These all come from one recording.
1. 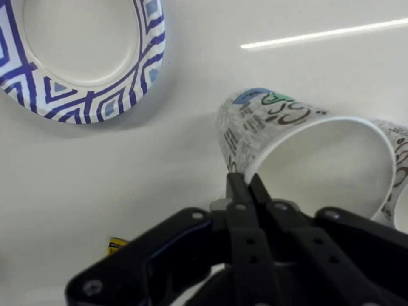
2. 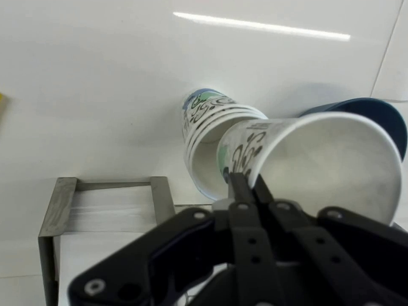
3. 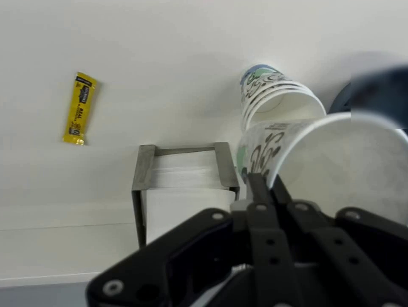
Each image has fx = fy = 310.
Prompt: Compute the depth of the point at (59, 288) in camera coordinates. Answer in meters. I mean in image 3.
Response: 0.497

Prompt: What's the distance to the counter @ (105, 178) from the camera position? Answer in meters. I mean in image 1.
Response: 0.326

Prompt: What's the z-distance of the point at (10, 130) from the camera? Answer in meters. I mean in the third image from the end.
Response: 0.300

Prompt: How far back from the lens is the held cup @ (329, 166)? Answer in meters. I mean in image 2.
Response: 0.201

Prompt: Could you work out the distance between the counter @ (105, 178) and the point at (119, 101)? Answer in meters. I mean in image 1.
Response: 0.101

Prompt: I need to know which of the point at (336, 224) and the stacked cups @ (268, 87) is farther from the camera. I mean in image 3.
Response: stacked cups @ (268, 87)

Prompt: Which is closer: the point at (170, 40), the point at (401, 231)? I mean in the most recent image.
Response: point at (401, 231)

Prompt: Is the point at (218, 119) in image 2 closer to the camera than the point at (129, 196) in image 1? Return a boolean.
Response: True

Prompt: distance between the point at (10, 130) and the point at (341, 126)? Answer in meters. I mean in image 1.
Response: 0.294

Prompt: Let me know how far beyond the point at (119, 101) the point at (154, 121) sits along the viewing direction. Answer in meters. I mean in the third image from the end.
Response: 0.042

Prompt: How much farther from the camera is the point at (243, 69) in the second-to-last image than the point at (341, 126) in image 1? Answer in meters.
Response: 0.193

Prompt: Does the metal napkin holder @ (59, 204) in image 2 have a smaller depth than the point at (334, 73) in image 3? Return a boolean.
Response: True

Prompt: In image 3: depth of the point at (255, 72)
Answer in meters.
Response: 0.394

